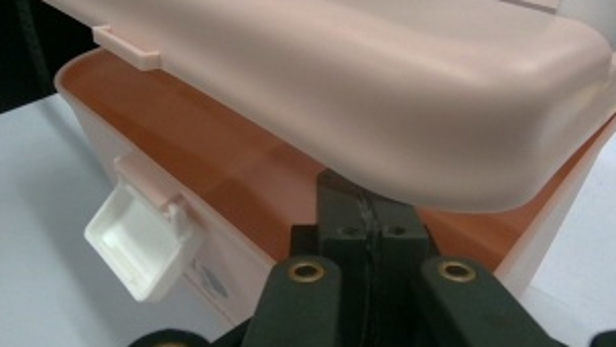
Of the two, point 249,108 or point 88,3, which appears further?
point 88,3

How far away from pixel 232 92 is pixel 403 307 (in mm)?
56

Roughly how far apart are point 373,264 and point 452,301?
19mm

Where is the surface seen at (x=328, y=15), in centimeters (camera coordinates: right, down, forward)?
(0.4, -2.9, 8.0)

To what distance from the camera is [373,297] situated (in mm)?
78

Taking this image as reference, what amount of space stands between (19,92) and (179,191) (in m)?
0.454

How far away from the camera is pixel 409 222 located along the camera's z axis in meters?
0.082

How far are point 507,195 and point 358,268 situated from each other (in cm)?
2.8

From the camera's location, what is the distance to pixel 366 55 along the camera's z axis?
0.072 m

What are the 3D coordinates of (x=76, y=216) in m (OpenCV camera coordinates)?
(-0.166, 0.031, 0.319)

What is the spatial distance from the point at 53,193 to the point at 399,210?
328 millimetres

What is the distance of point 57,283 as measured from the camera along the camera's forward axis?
0.910 ft

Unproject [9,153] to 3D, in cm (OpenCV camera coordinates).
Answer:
(-25.3, -1.7, 37.8)

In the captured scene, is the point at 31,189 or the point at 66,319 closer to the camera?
the point at 66,319

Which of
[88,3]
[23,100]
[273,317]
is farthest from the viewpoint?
[23,100]

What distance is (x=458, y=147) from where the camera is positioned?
0.068m

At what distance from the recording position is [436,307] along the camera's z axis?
0.064m

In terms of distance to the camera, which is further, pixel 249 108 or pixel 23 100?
pixel 23 100

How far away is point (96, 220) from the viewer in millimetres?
171

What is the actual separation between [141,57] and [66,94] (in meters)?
0.111

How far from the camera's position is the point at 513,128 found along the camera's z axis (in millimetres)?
66

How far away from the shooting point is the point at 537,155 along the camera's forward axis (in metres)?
0.070

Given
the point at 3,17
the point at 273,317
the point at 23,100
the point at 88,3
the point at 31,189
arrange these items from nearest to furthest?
the point at 273,317 < the point at 88,3 < the point at 31,189 < the point at 3,17 < the point at 23,100
